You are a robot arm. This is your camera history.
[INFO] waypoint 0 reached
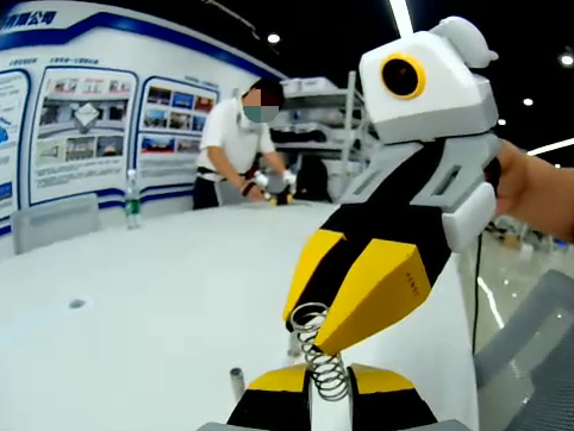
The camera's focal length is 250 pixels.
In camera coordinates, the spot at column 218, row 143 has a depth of 133.0 cm.
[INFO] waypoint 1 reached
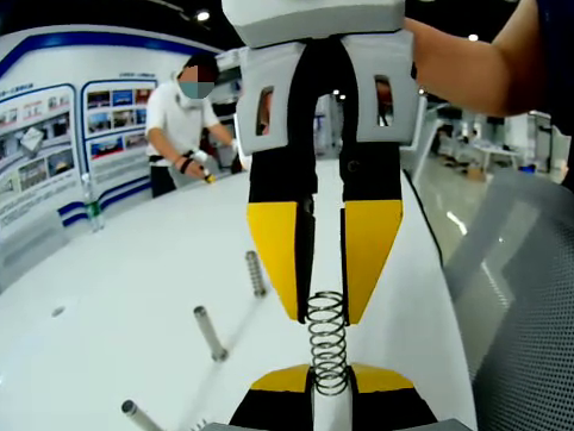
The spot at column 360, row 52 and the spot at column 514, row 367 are 25.0 cm apart.
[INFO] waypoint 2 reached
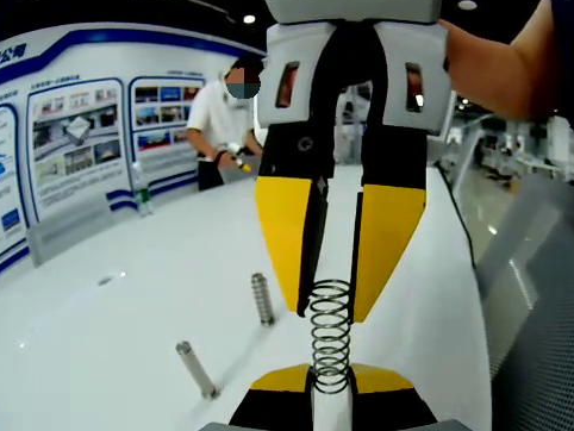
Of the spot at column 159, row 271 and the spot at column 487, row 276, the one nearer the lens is the spot at column 487, row 276.
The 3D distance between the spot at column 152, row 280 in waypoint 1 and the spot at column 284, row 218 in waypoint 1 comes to 36.9 cm.
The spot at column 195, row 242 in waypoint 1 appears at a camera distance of 50.2 cm.
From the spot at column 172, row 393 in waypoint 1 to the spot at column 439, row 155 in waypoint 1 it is 586.4 cm.
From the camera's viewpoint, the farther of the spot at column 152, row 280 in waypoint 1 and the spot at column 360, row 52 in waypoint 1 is the spot at column 152, row 280 in waypoint 1.
